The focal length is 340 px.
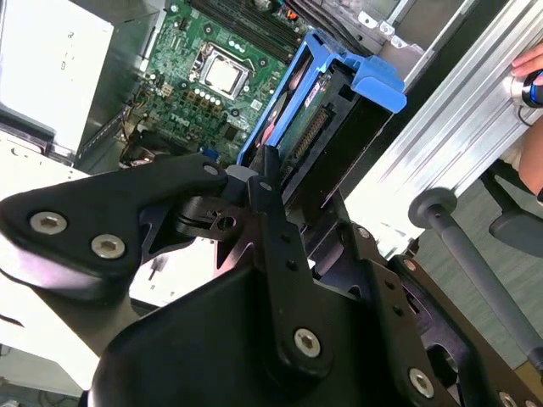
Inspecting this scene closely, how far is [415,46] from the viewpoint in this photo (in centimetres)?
28.5

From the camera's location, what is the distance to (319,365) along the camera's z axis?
0.207 feet

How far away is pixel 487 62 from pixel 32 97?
0.53 m

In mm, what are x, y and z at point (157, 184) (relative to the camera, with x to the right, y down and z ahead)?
(-31, -5, 92)

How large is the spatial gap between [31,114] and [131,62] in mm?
121

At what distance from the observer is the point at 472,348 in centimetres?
9.1

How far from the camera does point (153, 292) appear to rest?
67.0 centimetres

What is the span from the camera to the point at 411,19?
38.7 centimetres

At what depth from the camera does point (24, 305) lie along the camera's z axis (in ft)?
0.22

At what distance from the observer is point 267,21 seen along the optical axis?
0.39 metres

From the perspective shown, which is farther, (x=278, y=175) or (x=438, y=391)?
(x=278, y=175)

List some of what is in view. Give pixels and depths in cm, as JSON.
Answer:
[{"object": "disk", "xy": [366, 80], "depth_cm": 11.6}]

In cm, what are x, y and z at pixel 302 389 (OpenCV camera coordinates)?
(0.6, 3.6, 6.3)

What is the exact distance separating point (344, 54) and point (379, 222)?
0.49 m

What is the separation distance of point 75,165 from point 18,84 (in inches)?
3.23

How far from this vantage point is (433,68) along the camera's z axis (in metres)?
0.28

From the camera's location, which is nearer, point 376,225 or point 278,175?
point 278,175

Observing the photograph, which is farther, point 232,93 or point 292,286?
point 232,93
